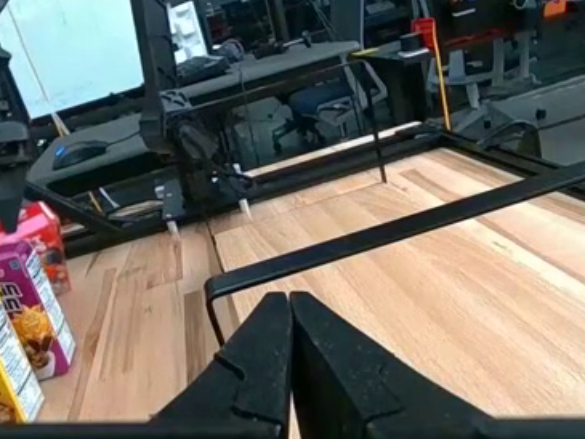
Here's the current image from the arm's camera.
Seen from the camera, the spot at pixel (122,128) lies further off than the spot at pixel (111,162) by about 20.8cm.
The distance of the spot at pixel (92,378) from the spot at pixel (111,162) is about 71.4cm.
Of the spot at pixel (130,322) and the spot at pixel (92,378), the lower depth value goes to the spot at pixel (92,378).
